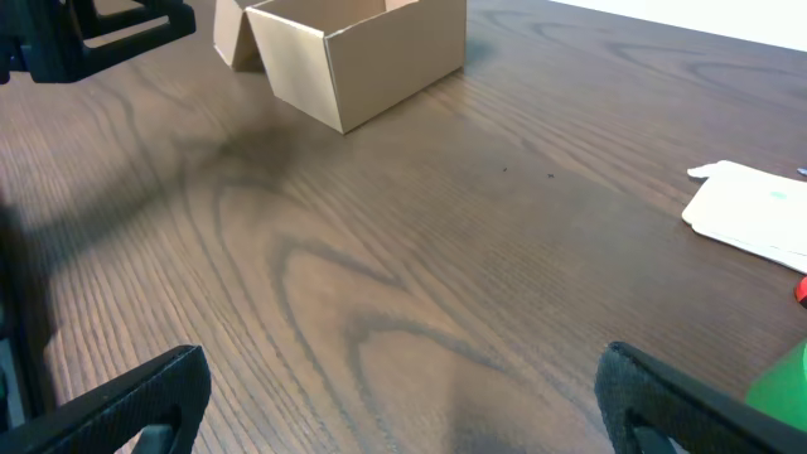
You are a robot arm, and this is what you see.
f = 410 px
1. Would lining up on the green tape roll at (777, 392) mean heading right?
Yes
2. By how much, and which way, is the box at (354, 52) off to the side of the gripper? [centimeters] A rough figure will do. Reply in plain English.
The horizontal offset in the image from the tool tip to the box at (354, 52) is 4 centimeters to the left.
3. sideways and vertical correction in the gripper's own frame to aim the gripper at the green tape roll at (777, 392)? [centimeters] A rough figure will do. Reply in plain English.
The sideways and vertical offset from the gripper's axis to the green tape roll at (777, 392) is 17 centimeters to the right and 8 centimeters down.
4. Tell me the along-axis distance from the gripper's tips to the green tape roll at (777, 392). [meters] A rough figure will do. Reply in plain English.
Measured along the approach axis, the fingertips are short of the green tape roll at (777, 392) by 0.07 meters.
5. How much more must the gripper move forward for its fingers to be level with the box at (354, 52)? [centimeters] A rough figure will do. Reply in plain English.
Ignoring sideways offset, the box at (354, 52) is ahead of the fingertips along the gripper's axis by 33 centimeters.
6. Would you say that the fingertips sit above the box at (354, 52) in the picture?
No.
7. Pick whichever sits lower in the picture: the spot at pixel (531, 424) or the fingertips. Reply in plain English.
The spot at pixel (531, 424) is lower in the picture.
